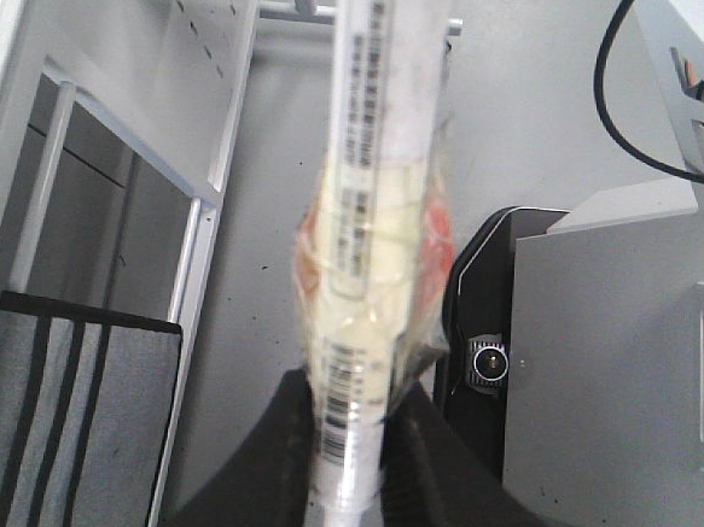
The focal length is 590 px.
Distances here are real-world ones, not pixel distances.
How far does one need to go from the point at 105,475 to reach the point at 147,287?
24.29 inches

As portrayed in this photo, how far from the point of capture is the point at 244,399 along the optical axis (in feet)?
3.395

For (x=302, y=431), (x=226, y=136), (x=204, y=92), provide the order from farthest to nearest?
(x=226, y=136), (x=204, y=92), (x=302, y=431)

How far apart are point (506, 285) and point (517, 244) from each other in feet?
0.250

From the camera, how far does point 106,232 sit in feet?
3.351

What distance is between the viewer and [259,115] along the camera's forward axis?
112.6cm

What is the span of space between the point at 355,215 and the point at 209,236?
612mm

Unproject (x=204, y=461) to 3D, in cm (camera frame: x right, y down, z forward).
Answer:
(-24.8, 33.3, 101.7)

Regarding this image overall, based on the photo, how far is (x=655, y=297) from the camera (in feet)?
1.791

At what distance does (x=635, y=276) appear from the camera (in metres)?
0.578

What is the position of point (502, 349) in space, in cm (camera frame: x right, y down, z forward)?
(21.5, 12.2, 85.3)

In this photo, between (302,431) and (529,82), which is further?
(529,82)

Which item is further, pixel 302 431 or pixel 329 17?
pixel 329 17

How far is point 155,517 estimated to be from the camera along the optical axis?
625 mm

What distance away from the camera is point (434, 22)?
74mm

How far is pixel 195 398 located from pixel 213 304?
0.537 ft

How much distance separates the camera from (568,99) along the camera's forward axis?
109.9 centimetres

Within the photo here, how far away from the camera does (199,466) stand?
3.333 feet

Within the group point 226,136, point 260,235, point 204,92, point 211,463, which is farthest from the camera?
point 260,235

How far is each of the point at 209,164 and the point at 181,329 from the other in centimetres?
18.1

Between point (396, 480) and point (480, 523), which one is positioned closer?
point (480, 523)

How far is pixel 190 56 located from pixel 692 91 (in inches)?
16.86

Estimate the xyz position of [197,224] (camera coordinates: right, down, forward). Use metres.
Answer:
(-0.168, -0.042, 0.647)
